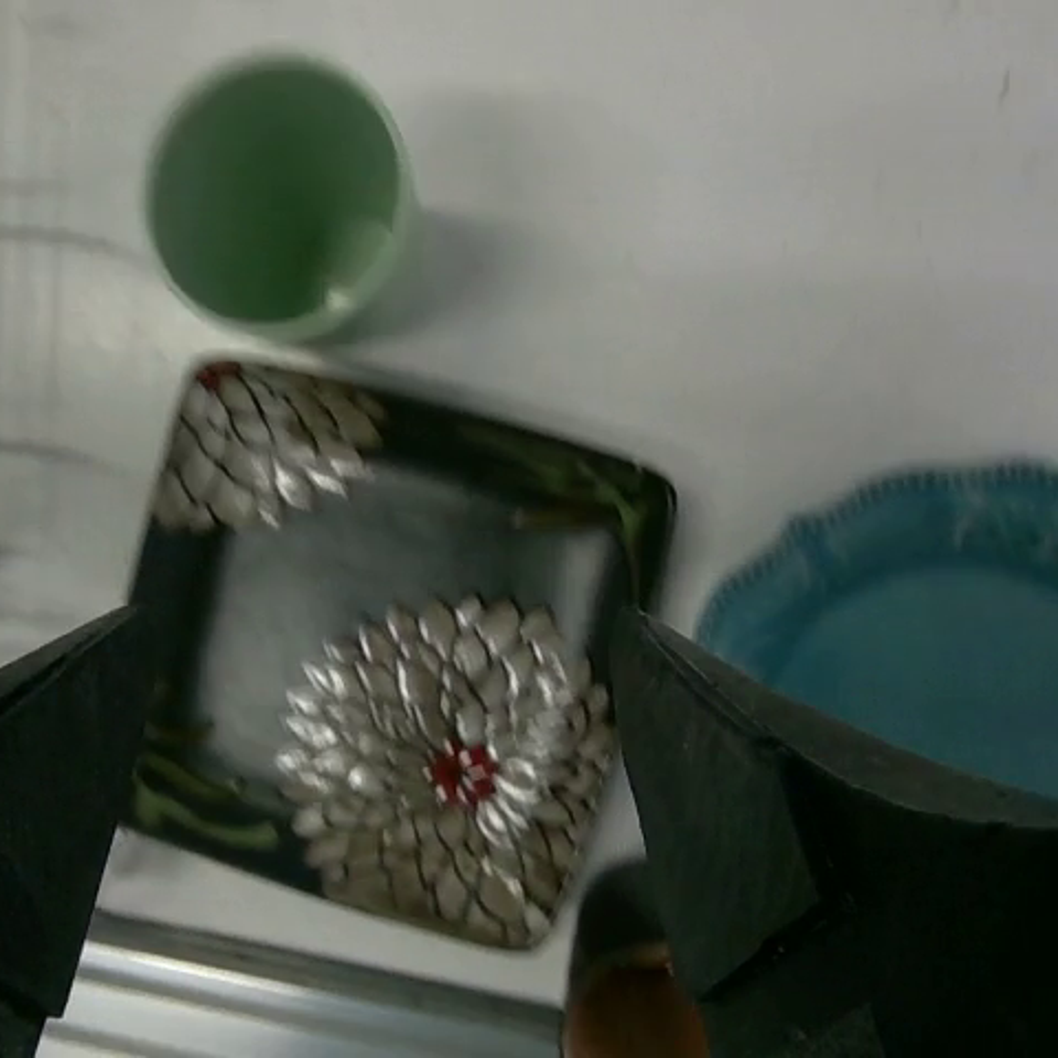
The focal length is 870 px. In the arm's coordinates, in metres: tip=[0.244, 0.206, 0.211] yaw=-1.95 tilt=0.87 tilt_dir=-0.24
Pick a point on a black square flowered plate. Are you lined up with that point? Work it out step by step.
Black square flowered plate: pixel (384, 578)
Where the gripper would land if it went straight down: (481, 563)
Gap right in the picture ~ -0.038 m
Gap up in the picture ~ -0.007 m
Picture right, in the arm's axes = (cos(yaw), sin(yaw)) = (cos(-1.95), sin(-1.95)) = (-0.370, -0.929)
Picture up, in the arm's axes = (-sin(yaw), cos(yaw)) = (0.929, -0.370)
Move = gap right * picture right + gap up * picture up = -0.038 * (-0.370, -0.929) + (-0.007) * (0.929, -0.370) = (0.008, 0.038) m
New position = tip + move = (0.244, 0.206) + (0.008, 0.038) = (0.252, 0.244) m
Length of the move = sqrt(0.008**2 + 0.038**2) = 0.039 m
Lined up (within 0.02 m)? 0.039 >= 0.02, so no
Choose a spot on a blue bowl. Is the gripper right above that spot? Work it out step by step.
Blue bowl: pixel (924, 607)
Where the gripper would land if it went straight down: (481, 563)
Gap right in the picture ~ 0.160 m
Gap up in the picture ~ -0.015 m
Picture right, in the arm's axes = (cos(yaw), sin(yaw)) = (cos(-1.95), sin(-1.95)) = (-0.370, -0.929)
Picture up, in the arm's axes = (-sin(yaw), cos(yaw)) = (0.929, -0.370)
Move = gap right * picture right + gap up * picture up = 0.160 * (-0.370, -0.929) + (-0.015) * (0.929, -0.370) = (-0.073, -0.143) m
New position = tip + move = (0.244, 0.206) + (-0.073, -0.143) = (0.171, 0.063) m
Length of the move = sqrt((-0.073)**2 + (-0.143)**2) = 0.161 m
Lined up (within 0.02 m)? 0.161 >= 0.02, so no
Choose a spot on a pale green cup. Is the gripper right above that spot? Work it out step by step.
Pale green cup: pixel (283, 203)
Where the gripper would land if it went straight down: (481, 563)
Gap right in the picture ~ -0.068 m
Gap up in the picture ~ 0.129 m
Picture right, in the arm's axes = (cos(yaw), sin(yaw)) = (cos(-1.95), sin(-1.95)) = (-0.370, -0.929)
Picture up, in the arm's axes = (-sin(yaw), cos(yaw)) = (0.929, -0.370)
Move = gap right * picture right + gap up * picture up = -0.068 * (-0.370, -0.929) + 0.129 * (0.929, -0.370) = (0.145, 0.015) m
New position = tip + move = (0.244, 0.206) + (0.145, 0.015) = (0.389, 0.221) m
Length of the move = sqrt(0.145**2 + 0.015**2) = 0.146 m
Lined up (within 0.02 m)? 0.146 >= 0.02, so no
